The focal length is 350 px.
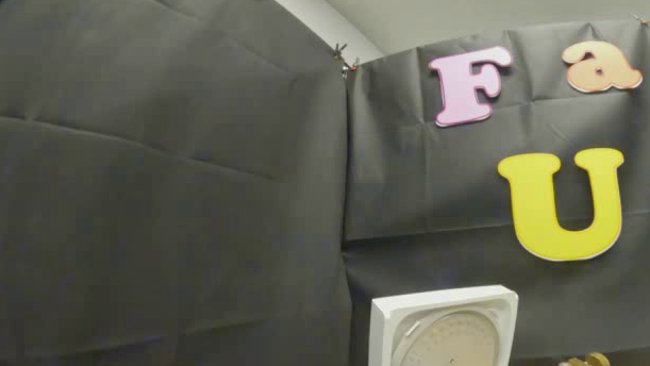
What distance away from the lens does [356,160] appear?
1.224 metres

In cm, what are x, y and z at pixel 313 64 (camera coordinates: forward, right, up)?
(124.9, -6.5, 52.1)

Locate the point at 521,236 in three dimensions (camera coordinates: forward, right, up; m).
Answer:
(0.782, 0.520, -0.148)

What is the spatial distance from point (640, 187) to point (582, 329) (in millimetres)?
471

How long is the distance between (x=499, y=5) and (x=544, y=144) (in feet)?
6.660

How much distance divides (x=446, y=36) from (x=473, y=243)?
100.15 inches

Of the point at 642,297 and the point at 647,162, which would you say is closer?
the point at 642,297

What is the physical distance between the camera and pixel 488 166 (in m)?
0.916

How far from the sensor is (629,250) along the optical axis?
589 mm

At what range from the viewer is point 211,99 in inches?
31.66

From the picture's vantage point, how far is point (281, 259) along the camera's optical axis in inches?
34.92

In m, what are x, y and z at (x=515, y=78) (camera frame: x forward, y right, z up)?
(0.962, 0.597, 0.431)

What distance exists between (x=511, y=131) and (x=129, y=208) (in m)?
1.007

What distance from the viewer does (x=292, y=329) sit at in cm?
83.5

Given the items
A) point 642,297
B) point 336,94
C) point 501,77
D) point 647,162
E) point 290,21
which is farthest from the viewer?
point 336,94

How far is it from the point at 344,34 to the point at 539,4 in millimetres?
1593

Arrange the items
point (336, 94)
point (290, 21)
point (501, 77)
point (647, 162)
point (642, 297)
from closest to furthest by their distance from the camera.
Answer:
point (642, 297)
point (647, 162)
point (501, 77)
point (290, 21)
point (336, 94)

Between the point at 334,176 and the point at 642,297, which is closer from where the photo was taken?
the point at 642,297

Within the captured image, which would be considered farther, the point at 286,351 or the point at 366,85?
the point at 366,85

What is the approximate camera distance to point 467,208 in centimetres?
91.4

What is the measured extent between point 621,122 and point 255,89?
3.485ft

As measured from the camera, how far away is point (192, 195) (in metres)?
0.709

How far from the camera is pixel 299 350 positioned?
82.9 cm
